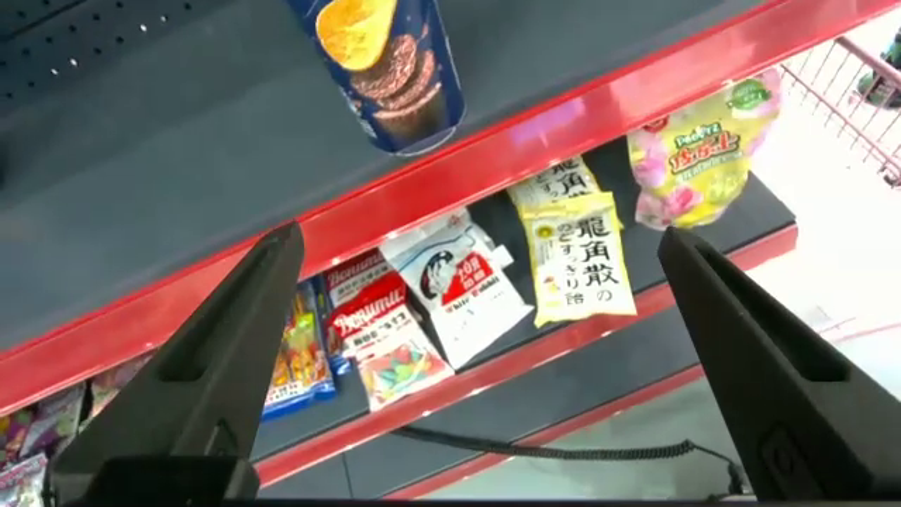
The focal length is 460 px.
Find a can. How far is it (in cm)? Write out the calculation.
Position in the image: (380, 40)
Endpoints: (339, 87), (442, 26)
Span in pixels = √((442 - 339)² + (87 - 26)²) = 120 px
Actual span ≈ 6.0 cm
Depth = focal length × actual span / span in pixels = 460 × 6.0 / 120 = 23.0 cm
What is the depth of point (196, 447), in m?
0.071
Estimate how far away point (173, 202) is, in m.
0.323
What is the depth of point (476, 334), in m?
0.632
